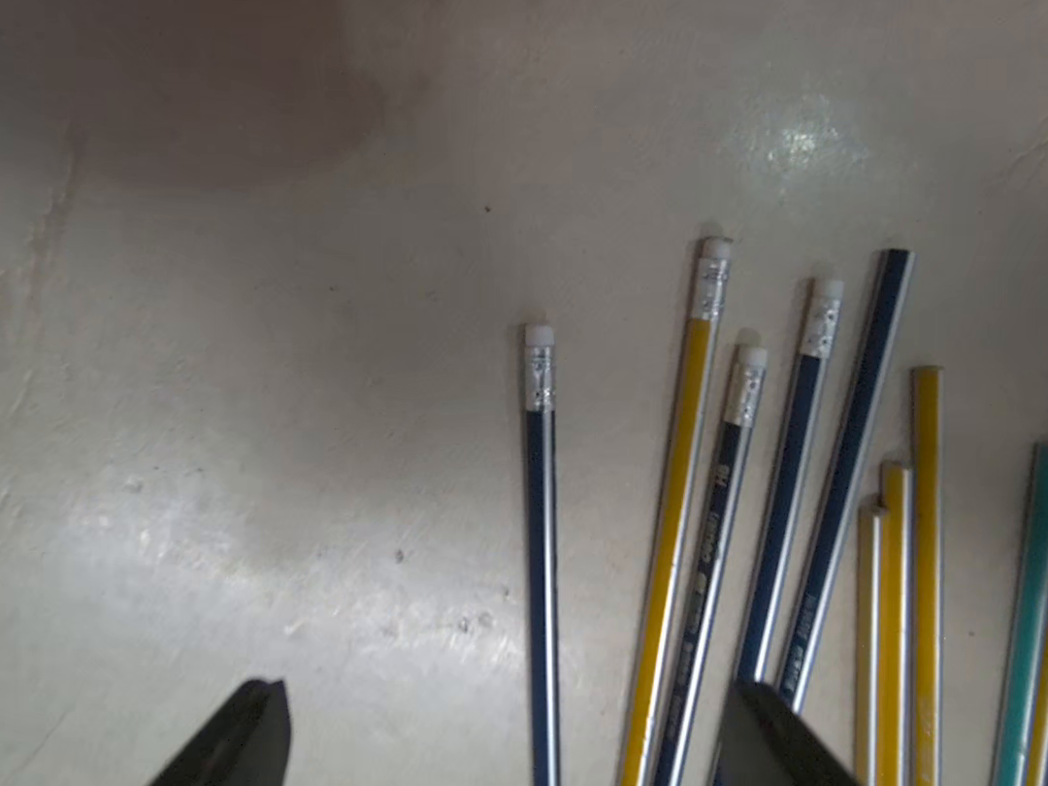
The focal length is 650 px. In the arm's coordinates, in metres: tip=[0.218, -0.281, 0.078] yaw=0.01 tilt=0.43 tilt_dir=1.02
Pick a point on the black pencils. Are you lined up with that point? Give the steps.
Black pencils: at (542, 586)
Where the gripper would land: (453, 549)
Error right in the image ≈ 0.022 m
Error up in the image ≈ -0.010 m
Image right, in the arm's axes = (cos(yaw), sin(yaw)) = (cos(0.01), sin(0.01)) = (1.000, 0.010)
Image up, in the arm's axes = (-sin(yaw), cos(yaw)) = (-0.010, 1.000)
Move = error right × image right + error up × image up = 0.022 × (1.000, 0.010) + (-0.010) × (-0.010, 1.000) = (0.022, -0.010) m
Target = tip + move = (0.218, -0.281) + (0.022, -0.010) = (0.240, -0.291) m
Distance to move = √(0.022² + (-0.010)²) = 0.024 m
Lined up (within 0.02 m)? 0.024 ≥ 0.02, so no
